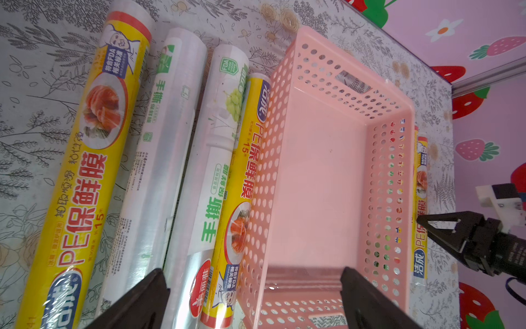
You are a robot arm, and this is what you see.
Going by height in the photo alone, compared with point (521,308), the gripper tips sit higher.
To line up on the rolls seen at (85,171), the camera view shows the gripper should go up.
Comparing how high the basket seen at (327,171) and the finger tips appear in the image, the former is higher.
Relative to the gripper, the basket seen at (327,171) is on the right.
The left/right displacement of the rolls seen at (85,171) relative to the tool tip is 0.148 m to the left.
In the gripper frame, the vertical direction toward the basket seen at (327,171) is down.
